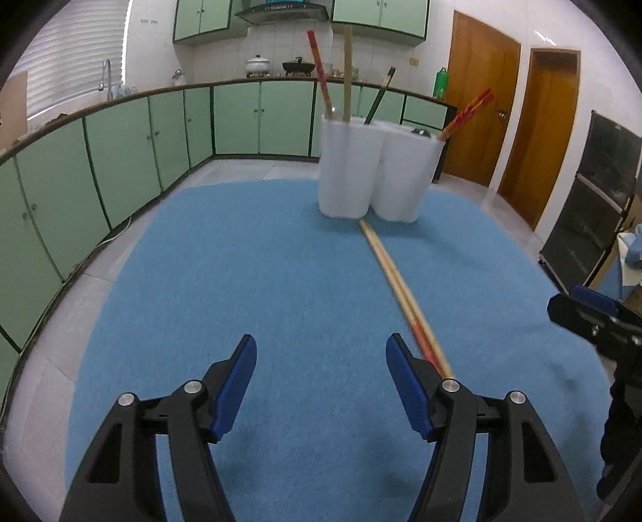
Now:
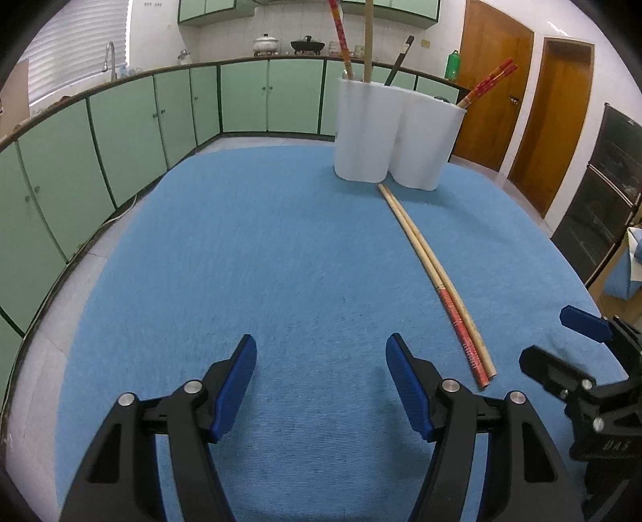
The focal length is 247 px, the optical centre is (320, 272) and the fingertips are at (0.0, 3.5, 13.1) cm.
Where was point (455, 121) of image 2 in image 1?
[434, 156]
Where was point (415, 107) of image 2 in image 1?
[394, 145]
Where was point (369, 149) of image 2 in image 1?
[350, 187]
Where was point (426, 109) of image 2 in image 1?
[404, 146]
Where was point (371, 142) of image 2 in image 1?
[352, 179]
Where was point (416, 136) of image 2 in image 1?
[395, 172]
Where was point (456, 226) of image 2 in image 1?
[435, 257]
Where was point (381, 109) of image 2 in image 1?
[361, 148]
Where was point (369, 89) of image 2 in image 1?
[349, 130]
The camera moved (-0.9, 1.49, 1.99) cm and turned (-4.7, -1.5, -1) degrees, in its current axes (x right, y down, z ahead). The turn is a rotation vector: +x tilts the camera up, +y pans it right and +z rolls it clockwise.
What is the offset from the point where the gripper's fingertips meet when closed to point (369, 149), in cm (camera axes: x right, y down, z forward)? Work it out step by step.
In image 1: (350, 187)
Lens distortion: too large to triangulate
Depth by eye ≈ 24.7 cm
Right of the camera ≈ 5.4 cm
Down from the camera ≈ -13.7 cm
From the fingertips = (right, down, depth) − fingertips = (5.4, -13.7, 24.7) − (0.0, 3.5, 13.1) = (5.4, -17.2, 11.6) cm
Between the fingers? no
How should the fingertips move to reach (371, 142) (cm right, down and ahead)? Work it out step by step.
In image 1: (352, 179)
Lens distortion: too large to triangulate
Depth by eye ≈ 24.0 cm
Right of the camera ≈ 5.5 cm
Down from the camera ≈ -14.3 cm
From the fingertips = (right, down, depth) − fingertips = (5.5, -14.3, 24.0) − (0.0, 3.5, 13.1) = (5.5, -17.8, 10.9) cm
Between the fingers? no
